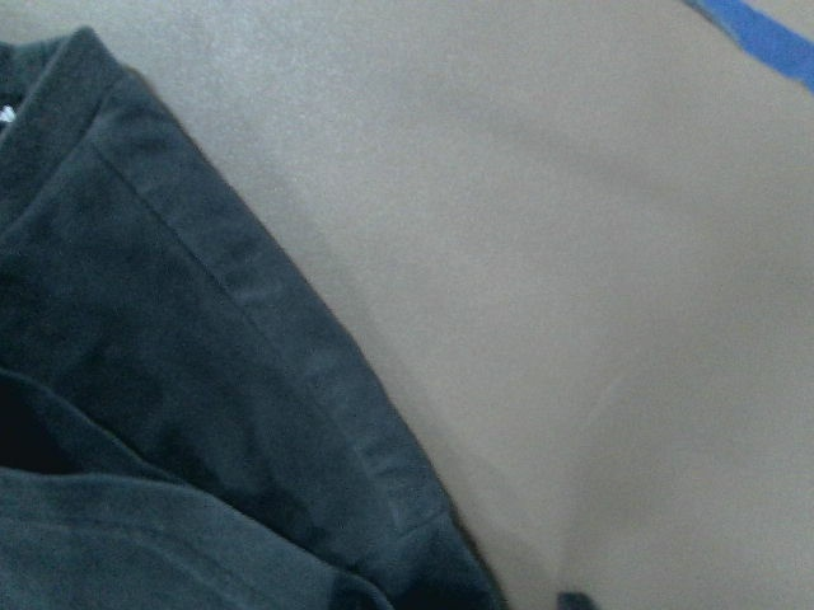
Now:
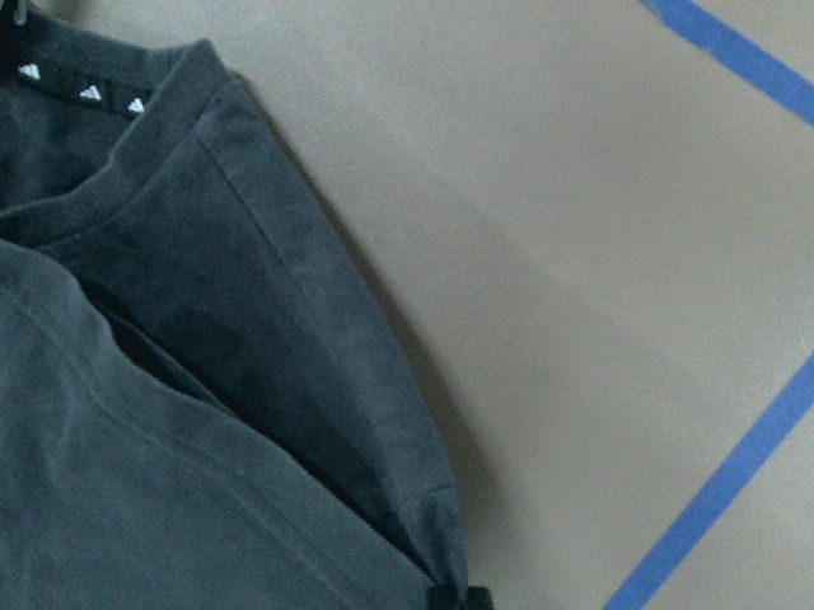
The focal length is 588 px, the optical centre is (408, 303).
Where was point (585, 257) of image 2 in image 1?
[647, 337]
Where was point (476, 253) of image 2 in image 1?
[506, 333]
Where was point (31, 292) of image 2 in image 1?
out of view
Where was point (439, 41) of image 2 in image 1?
[455, 74]
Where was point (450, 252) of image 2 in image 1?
[474, 332]
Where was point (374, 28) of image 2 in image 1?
[376, 60]
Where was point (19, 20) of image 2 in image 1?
out of view
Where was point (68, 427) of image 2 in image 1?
out of view
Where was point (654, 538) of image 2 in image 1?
out of view
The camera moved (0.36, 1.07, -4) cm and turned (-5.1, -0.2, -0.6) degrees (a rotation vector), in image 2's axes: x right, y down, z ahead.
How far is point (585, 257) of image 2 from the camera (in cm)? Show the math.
In image 1: (647, 337)
Lens distortion: small
Without the rotation = (647, 337) rotated by (5.1, 0.2, 0.6) degrees = (649, 287)
Shift in x = 649 - 585 = 64 px
Pixels from centre = 649 - 408 = 241 px
Depth = (focal length * move right - pixels from centre * move ahead) / shift = (588 * 0.36 - 241 * (-4)) / 64 = (211.68 - (-964)) / 64 = 1175.68 / 64 = 18.4 cm
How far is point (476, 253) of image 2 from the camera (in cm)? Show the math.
In image 1: (506, 333)
Lens distortion: small
Without the rotation = (506, 333) rotated by (5.1, 0.2, 0.6) degrees = (508, 282)
Shift in x = 508 - 476 = 32 px
Pixels from centre = 508 - 408 = 100 px
Depth = (focal length * move right - pixels from centre * move ahead) / shift = (588 * 0.36 - 100 * (-4)) / 32 = (211.68 - (-400)) / 32 = 611.68 / 32 = 19.1 cm
